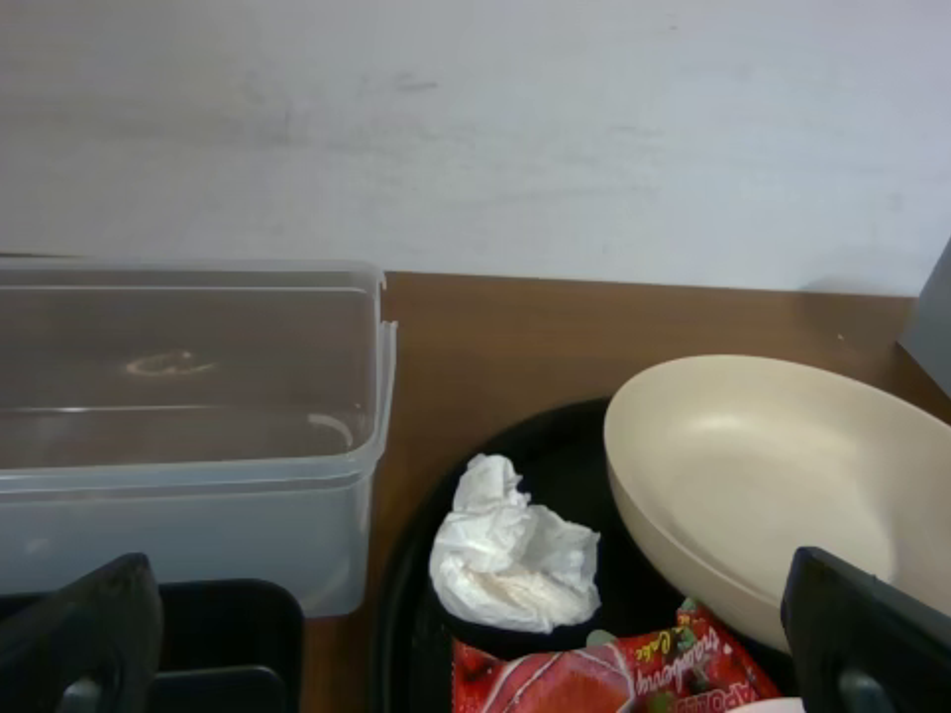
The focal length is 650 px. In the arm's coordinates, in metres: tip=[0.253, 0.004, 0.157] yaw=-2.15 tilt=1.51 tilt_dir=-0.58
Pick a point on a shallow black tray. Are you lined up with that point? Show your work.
Shallow black tray: at (551, 446)
Spot straight below the gripper: below the image
Error right in the image ≈ 0.052 m
Error up in the image ≈ 0.249 m
Image right, in the arm's axes = (cos(yaw), sin(yaw)) = (cos(-2.15), sin(-2.15)) = (-0.547, -0.837)
Image up, in the arm's axes = (-sin(yaw), cos(yaw)) = (0.837, -0.547)
Move = error right * image right + error up * image up = 0.052 * (-0.547, -0.837) + 0.249 * (0.837, -0.547) = (0.180, -0.180) m
Goal = tip + move = (0.253, 0.004) + (0.180, -0.180) = (0.433, -0.176) m
Distance to move = sqrt(0.180^2 + (-0.180)^2) = 0.255 m
Lined up (within 0.02 m)? 0.255 >= 0.02, so no
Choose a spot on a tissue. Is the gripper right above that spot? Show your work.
Tissue: at (512, 563)
Spot straight below the gripper: below the image
Error right in the image ≈ 0.023 m
Error up in the image ≈ 0.142 m
Image right, in the arm's axes = (cos(yaw), sin(yaw)) = (cos(-2.15), sin(-2.15)) = (-0.547, -0.837)
Image up, in the arm's axes = (-sin(yaw), cos(yaw)) = (0.837, -0.547)
Move = error right * image right + error up * image up = 0.023 * (-0.547, -0.837) + 0.142 * (0.837, -0.547) = (0.106, -0.097) m
Goal = tip + move = (0.253, 0.004) + (0.106, -0.097) = (0.359, -0.093) m
Distance to move = sqrt(0.106^2 + (-0.097)^2) = 0.144 m
Lined up (within 0.02 m)? 0.144 >= 0.02, so no
